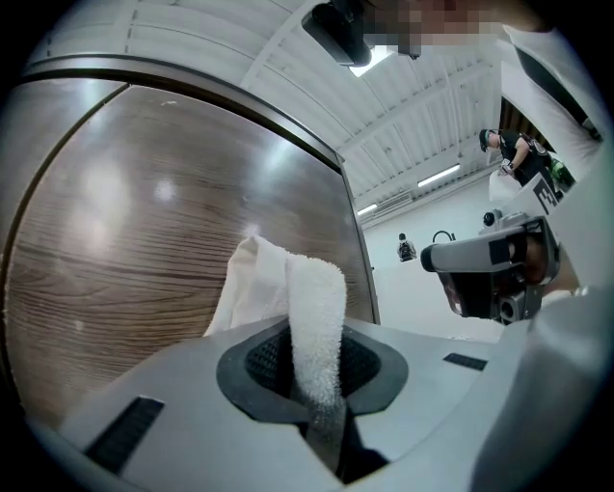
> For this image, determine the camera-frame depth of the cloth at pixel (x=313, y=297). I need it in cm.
7.2 cm
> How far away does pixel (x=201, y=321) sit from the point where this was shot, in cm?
8.2 cm
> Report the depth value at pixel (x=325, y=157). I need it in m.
0.255 m
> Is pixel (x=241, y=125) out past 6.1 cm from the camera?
Yes
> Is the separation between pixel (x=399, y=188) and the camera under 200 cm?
No
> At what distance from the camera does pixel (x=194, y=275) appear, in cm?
8.2 cm
